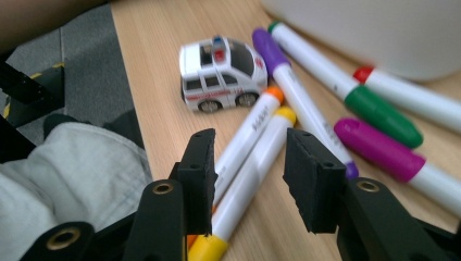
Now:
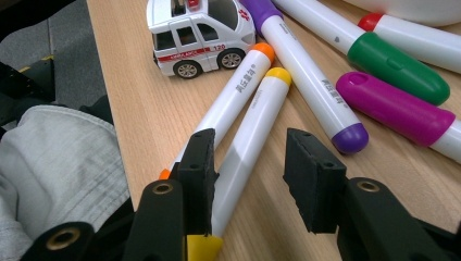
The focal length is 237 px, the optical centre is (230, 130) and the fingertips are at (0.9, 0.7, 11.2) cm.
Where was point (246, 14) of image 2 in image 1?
[260, 61]
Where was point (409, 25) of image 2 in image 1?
[394, 80]
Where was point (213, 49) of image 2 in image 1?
[233, 92]
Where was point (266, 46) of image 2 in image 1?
[277, 89]
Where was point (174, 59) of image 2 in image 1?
[200, 98]
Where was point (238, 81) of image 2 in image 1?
[253, 119]
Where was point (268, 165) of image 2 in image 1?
[273, 186]
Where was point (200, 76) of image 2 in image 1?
[220, 112]
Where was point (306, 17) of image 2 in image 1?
[310, 66]
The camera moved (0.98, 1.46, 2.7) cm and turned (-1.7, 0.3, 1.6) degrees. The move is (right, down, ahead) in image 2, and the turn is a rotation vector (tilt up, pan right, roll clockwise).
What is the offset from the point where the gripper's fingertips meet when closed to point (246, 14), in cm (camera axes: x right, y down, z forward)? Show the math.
Same point in image 1: (260, 61)
Lens distortion: small
With the camera's turn undone = (260, 61) rotated by (1.7, -0.3, -1.6) degrees = (257, 53)
Disparity in y = 53 - 14 = 39 px
Pixels from centre = 53 - 130 = -77 px
Depth = (focal length · move down - pixels from centre · move ahead) / disparity = (237 · 1.46 - (-77) · 2.7) / 39 = (346.02 - (-207.9)) / 39 = 553.92 / 39 = 14.2 cm
Right of the camera = (x - centre x) · depth / focal length = (246 - 230) · 14.2 / 237 = 1.0 cm
Down from the camera = (y - centre y) · depth / focal length = (14 - 130) · 14.2 / 237 = -7.0 cm
From the fingertips = (right, down, depth) - fingertips = (1.0, -7.0, 14.2) - (0.9, 0.7, 11.2) = (0.1, -7.7, 3.0) cm
Between the fingers? no
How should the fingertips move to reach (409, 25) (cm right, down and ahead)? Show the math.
Same point in image 1: (394, 80)
Lens distortion: small
With the camera's turn undone = (394, 80) rotated by (1.7, -0.3, -1.6) degrees = (392, 68)
Disparity in y = 68 - 25 = 43 px
Pixels from centre = 68 - 130 = -62 px
Depth = (focal length · move down - pixels from centre · move ahead) / disparity = (237 · 1.46 - (-62) · 2.7) / 43 = (346.02 - (-167.4)) / 43 = 513.42 / 43 = 11.9 cm
Right of the camera = (x - centre x) · depth / focal length = (409 - 230) · 11.9 / 237 = 9.0 cm
Down from the camera = (y - centre y) · depth / focal length = (25 - 130) · 11.9 / 237 = -5.3 cm
From the fingertips = (right, down, depth) - fingertips = (9.0, -5.3, 11.9) - (0.9, 0.7, 11.2) = (8.1, -6.0, 0.7) cm
Between the fingers? no
